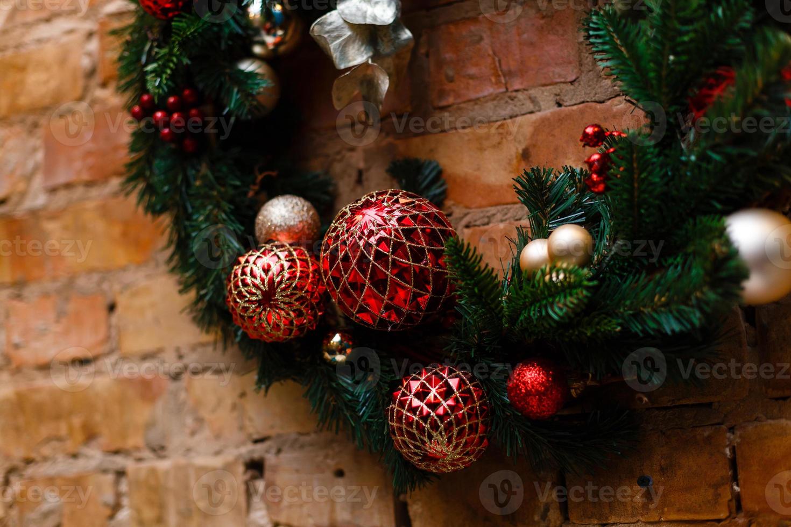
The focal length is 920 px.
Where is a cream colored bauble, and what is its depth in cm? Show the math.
Location: (266, 91)
Endpoints: (252, 58), (274, 107)
Apparent span = sqrt((274 - 252)^2 + (107 - 58)^2) = 54 px
Physical span ≈ 4.8 cm
Depth = focal length * physical span / apparent span = 920 * 4.8 / 54 = 81.8 cm
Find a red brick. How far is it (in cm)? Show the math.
Location: (511, 148)
Endpoints: (398, 153), (637, 115)
Apparent span = sqrt((637 - 398)^2 + (153 - 115)^2) = 242 px
Physical span ≈ 21.2 cm
Depth = focal length * physical span / apparent span = 920 * 21.2 / 242 = 80.6 cm
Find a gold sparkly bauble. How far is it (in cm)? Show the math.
Location: (288, 220)
Endpoints: (255, 221), (320, 220)
Apparent span = sqrt((320 - 255)^2 + (221 - 220)^2) = 65 px
Physical span ≈ 5.5 cm
Depth = focal length * physical span / apparent span = 920 * 5.5 / 65 = 77.8 cm
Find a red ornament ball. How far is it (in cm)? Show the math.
Location: (388, 259)
Endpoints: (383, 328), (392, 190)
Apparent span = sqrt((392 - 383)^2 + (328 - 190)^2) = 138 px
Physical span ≈ 10.7 cm
Depth = focal length * physical span / apparent span = 920 * 10.7 / 138 = 71.3 cm
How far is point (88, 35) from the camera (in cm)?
98.9
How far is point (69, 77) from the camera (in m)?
0.995
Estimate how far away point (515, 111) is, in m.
0.805
